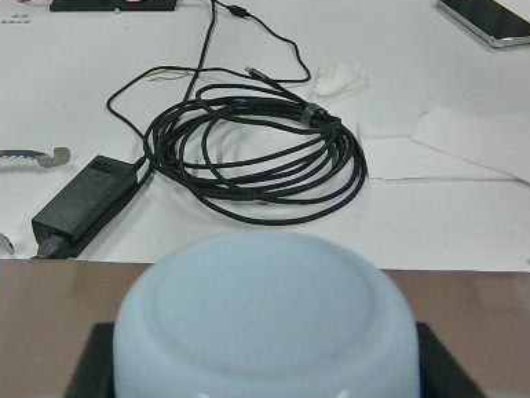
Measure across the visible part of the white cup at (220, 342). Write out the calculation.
Physical size ≈ 5.6 cm
Edges: (114, 342), (416, 342)
Size in pixels = 416 − 114 = 302 px
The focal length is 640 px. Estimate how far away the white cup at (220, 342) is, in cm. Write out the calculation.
Distance from the camera = focal length × physical size ÷ size in pixels = 640 × 5.6 ÷ 302 = 11.9 cm
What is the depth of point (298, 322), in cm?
11.5
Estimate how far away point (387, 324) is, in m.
0.116
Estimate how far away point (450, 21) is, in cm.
92.8
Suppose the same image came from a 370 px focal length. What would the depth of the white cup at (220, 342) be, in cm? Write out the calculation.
Distance from the camera = focal length × physical size ÷ size in pixels = 370 × 5.6 ÷ 302 = 6.9 cm
